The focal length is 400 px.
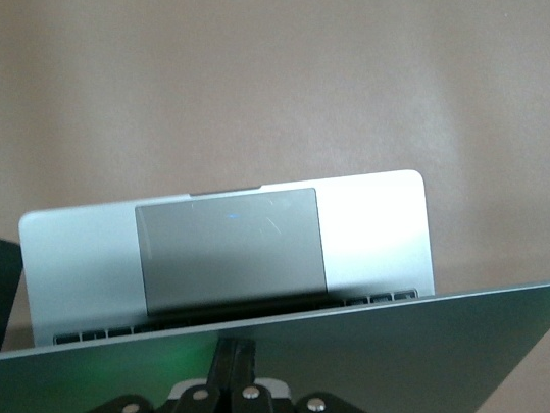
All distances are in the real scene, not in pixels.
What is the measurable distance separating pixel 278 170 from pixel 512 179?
0.190 meters

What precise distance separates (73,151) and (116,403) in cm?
23.4

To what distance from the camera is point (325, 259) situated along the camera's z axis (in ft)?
0.990

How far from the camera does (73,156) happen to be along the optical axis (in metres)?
0.292

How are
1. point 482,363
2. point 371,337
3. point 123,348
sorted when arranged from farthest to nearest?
point 482,363 → point 371,337 → point 123,348

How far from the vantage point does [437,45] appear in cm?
32.0

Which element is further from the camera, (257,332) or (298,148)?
(298,148)

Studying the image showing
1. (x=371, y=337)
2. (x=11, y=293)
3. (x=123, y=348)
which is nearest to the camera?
(x=123, y=348)

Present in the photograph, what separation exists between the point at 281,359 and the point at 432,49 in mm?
271

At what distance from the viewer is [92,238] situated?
285mm

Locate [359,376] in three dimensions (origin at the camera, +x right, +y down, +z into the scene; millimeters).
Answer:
(40, 82, 188)

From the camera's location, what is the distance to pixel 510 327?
0.182m

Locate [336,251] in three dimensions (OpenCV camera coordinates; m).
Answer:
(0.046, 0.034, 0.303)

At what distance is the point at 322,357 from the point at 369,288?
0.462 feet

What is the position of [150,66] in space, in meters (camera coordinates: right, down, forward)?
(-0.095, -0.106, 0.298)

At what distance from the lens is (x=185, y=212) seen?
0.959 ft

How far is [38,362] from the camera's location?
14.6 cm

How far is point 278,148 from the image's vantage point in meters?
0.306

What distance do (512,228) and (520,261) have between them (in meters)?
0.027

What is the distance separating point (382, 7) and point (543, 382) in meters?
0.328

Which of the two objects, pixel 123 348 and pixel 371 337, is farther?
pixel 371 337

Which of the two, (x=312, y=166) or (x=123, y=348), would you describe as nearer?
(x=123, y=348)

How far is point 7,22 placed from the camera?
289 millimetres
